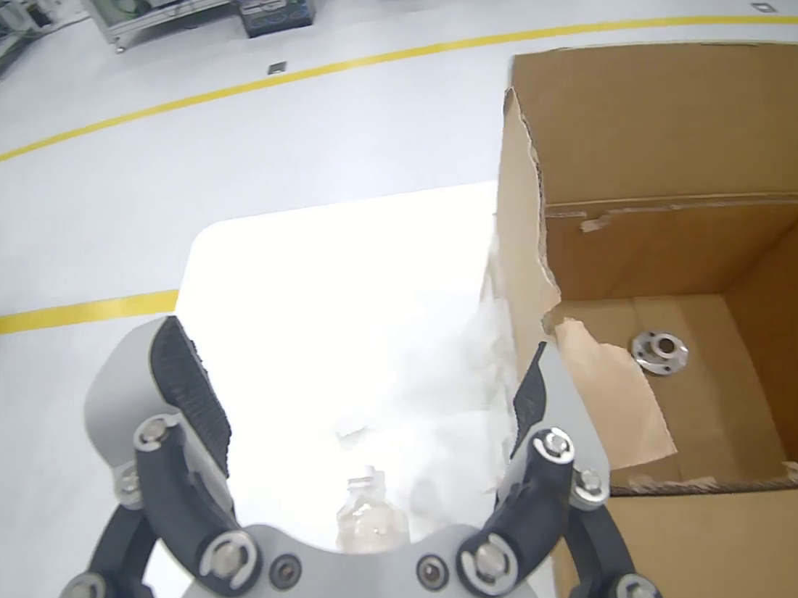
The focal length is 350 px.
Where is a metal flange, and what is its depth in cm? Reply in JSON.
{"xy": [658, 353], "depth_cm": 36.5}
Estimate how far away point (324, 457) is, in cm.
39.8
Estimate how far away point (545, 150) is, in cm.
28.5
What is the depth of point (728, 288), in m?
0.379
